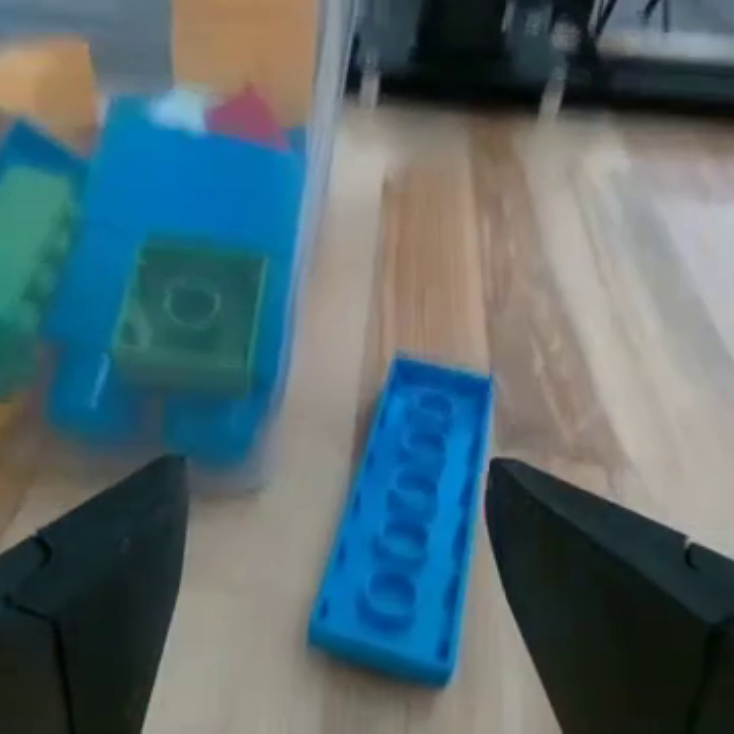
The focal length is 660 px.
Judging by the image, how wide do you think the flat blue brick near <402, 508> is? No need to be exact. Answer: 3 cm
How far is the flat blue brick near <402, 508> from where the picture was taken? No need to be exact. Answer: 17 cm
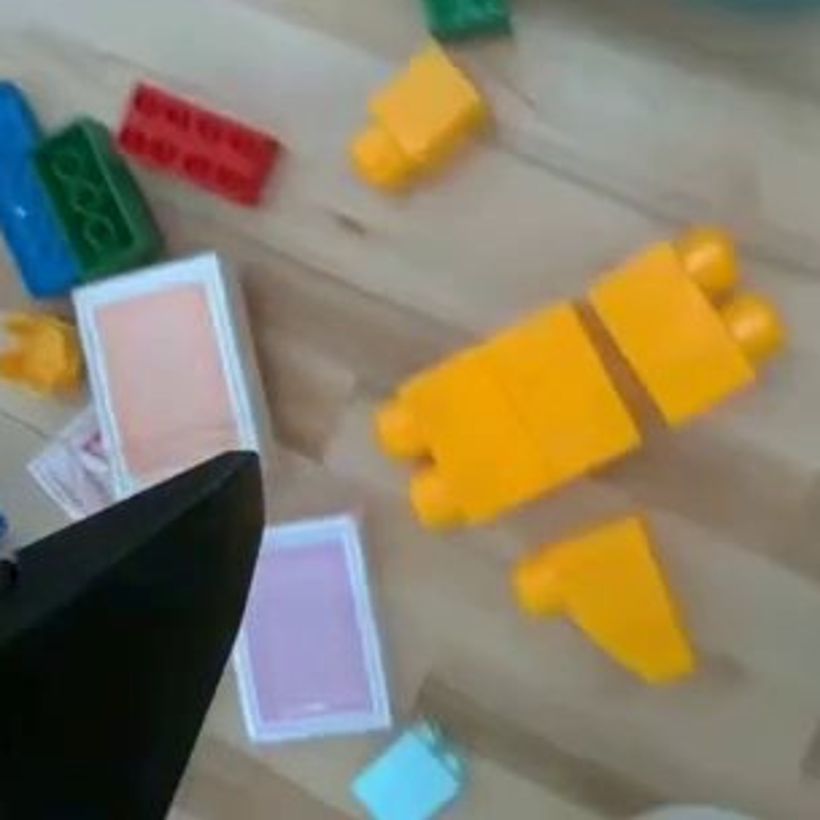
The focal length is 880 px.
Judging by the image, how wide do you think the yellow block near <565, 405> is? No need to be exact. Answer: 6 cm
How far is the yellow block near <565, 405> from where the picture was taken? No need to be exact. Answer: 34 cm
